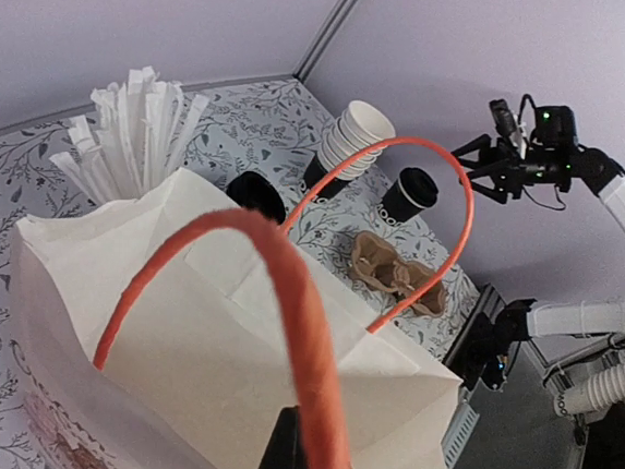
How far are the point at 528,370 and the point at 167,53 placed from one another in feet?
3.37

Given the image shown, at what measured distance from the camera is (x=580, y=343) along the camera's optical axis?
28.45 inches

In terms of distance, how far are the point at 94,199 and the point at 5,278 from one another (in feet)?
0.63

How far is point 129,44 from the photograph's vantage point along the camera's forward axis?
1.656 ft

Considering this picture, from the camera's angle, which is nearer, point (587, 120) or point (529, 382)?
point (587, 120)

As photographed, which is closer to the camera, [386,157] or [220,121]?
[220,121]

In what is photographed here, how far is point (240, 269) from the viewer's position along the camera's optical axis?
0.561 ft

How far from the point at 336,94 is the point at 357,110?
0.40 metres

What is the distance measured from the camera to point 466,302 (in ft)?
2.48

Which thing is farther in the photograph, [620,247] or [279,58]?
[279,58]

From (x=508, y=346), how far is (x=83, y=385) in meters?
0.69

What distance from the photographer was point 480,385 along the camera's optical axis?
2.097 feet

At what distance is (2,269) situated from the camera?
340 mm

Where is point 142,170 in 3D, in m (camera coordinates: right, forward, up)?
(-0.169, 0.341, 0.064)

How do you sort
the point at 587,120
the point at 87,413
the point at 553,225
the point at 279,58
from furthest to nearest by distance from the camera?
the point at 279,58
the point at 553,225
the point at 587,120
the point at 87,413

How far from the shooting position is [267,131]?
2.370ft

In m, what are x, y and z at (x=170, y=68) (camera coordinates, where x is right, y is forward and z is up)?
(-0.267, 0.620, 0.315)

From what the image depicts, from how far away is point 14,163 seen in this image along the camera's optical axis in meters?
0.41

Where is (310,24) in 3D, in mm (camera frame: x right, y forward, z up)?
(-3, 791, 500)

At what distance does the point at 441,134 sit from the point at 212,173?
1.681 ft

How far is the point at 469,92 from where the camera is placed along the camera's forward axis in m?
0.71

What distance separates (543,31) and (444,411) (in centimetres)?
74.0

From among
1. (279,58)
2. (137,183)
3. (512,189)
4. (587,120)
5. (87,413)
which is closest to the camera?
(87,413)
